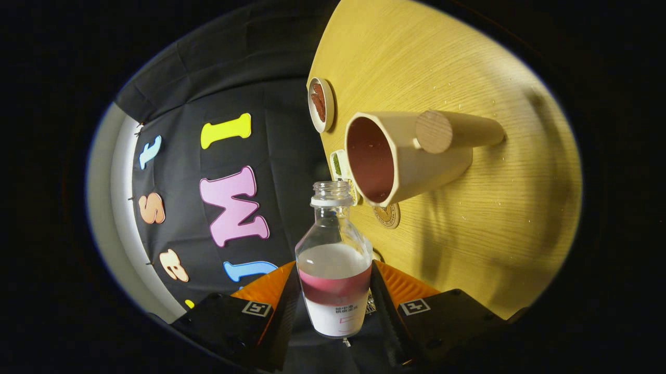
Prompt: What is the depth value of the spot @ 320,104?
Response: The spot @ 320,104 appears at a camera distance of 47.5 centimetres.

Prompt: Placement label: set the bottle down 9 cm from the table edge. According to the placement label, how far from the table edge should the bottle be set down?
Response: The label states that the bottle should be set down 9 cm from the table edge.

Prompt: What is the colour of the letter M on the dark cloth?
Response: Pinkish purple

Prompt: Report the depth value at point 277,96.
Response: The distance between the camera and point 277,96 comes out to 71.0 centimetres.

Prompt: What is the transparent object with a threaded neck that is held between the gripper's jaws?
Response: A bottle

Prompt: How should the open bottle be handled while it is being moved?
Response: It should be kept upright and gripped gently, as it has no cap on.

